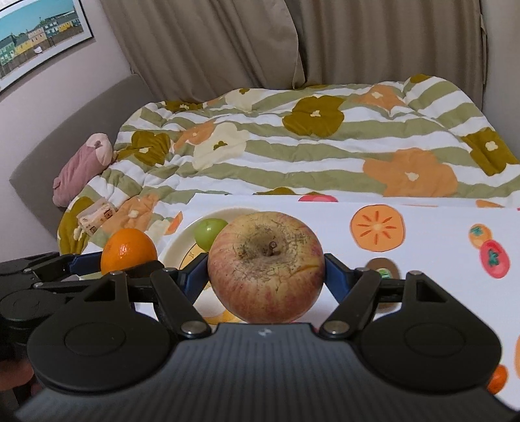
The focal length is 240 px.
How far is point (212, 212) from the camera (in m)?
0.383
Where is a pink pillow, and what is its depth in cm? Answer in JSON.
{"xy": [81, 166], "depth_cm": 87.2}
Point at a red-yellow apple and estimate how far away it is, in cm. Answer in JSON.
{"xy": [266, 266], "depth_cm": 11.0}
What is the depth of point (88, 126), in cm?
102.0
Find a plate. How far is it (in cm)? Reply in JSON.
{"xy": [172, 250], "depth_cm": 35.2}
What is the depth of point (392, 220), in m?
0.319
